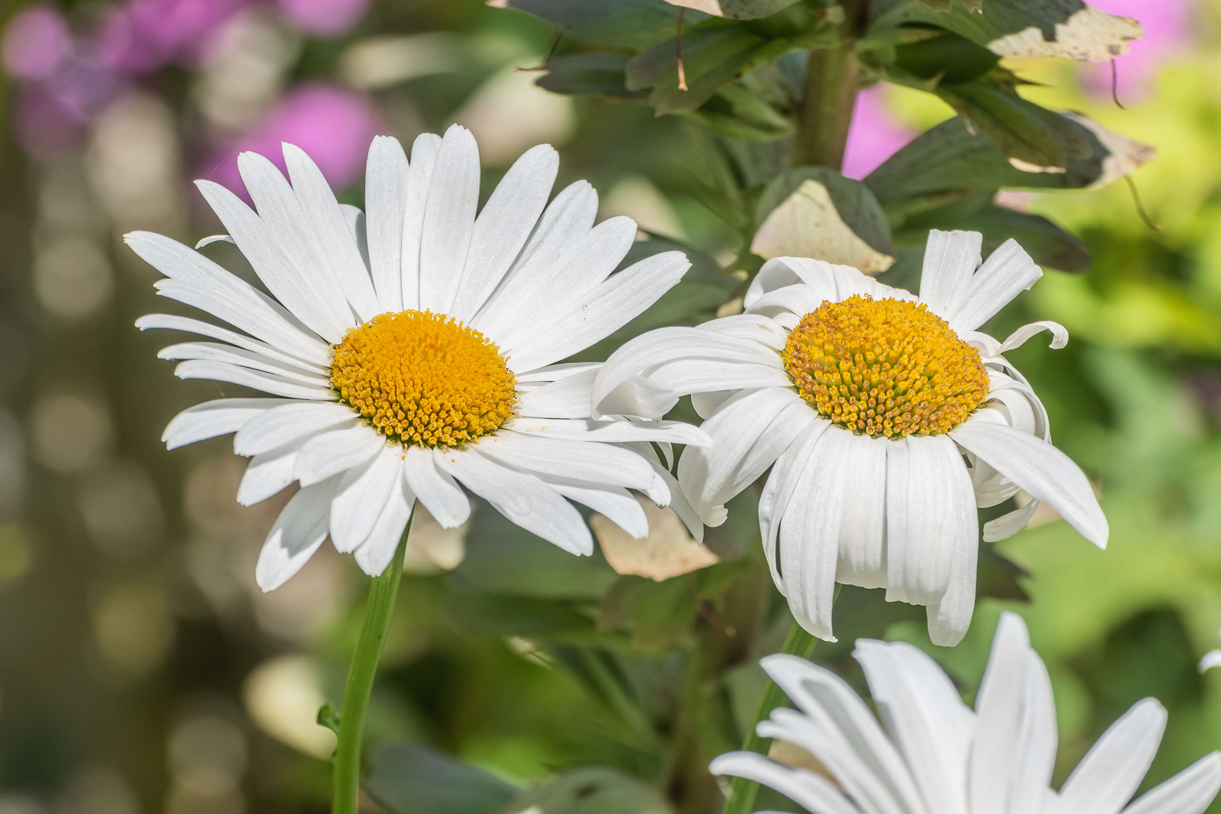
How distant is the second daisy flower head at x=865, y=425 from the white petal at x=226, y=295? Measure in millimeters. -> 79 mm
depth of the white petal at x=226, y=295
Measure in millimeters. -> 191 mm
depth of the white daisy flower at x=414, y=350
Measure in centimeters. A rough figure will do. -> 20 cm
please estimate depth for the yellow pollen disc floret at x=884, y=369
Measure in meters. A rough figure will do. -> 0.19 m
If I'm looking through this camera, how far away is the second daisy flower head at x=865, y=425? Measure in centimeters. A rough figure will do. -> 19 cm
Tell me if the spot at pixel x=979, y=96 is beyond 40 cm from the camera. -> no
